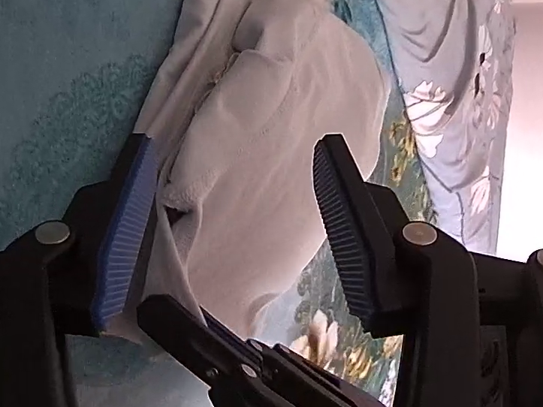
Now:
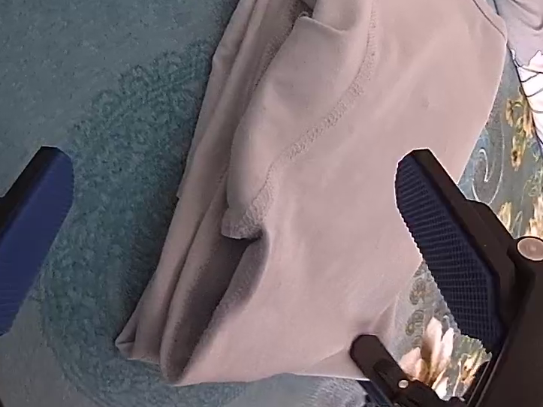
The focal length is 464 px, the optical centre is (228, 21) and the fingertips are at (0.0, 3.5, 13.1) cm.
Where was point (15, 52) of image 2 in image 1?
out of view
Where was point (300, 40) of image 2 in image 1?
[247, 65]
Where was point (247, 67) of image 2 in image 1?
[191, 82]
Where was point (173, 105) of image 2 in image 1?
[112, 108]
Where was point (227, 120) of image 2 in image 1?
[169, 122]
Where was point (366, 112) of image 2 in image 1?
[289, 130]
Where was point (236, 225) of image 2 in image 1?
[173, 197]
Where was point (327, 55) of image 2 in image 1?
[267, 79]
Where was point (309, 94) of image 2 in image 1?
[251, 107]
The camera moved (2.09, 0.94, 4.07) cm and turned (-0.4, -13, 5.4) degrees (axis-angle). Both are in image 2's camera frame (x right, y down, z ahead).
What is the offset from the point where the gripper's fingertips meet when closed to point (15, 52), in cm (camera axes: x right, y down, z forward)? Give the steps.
Same point in image 1: out of view, so can't triangulate
Depth by eye ≈ 15.4 cm
Right of the camera ≈ -7.7 cm
Down from the camera ≈ 1.1 cm
From the fingertips = (right, down, depth) - fingertips = (-7.7, 1.1, 15.4) - (0.0, 3.5, 13.1) = (-7.7, -2.4, 2.3) cm
Would closing now pinch that exact spot? no
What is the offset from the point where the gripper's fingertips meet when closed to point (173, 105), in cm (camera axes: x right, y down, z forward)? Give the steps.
Same point in image 1: (112, 108)
Lens distortion: too large to triangulate
Depth by eye ≈ 19.2 cm
Right of the camera = (x - centre x) · depth / focal length = (173 - 228) · 19.2 / 464 = -2.3 cm
Down from the camera = (y - centre y) · depth / focal length = (105 - 21) · 19.2 / 464 = 3.5 cm
From the fingertips = (right, down, depth) - fingertips = (-2.3, 3.5, 19.2) - (0.0, 3.5, 13.1) = (-2.3, 0.0, 6.1) cm
Would closing now pinch that exact spot? no
